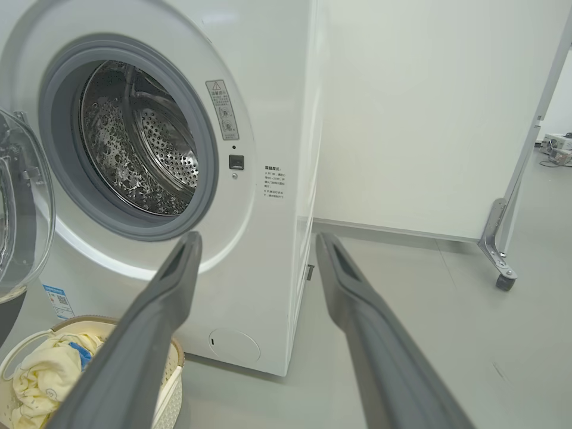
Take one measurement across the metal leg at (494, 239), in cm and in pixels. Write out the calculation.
Physical span ≈ 25.3 cm
Endpoints: (490, 211), (502, 289)
Apparent span = √((502 - 490)² + (289 - 211)²) = 79 px
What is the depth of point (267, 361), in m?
0.590
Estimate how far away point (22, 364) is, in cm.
47.6
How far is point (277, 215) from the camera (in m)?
0.425
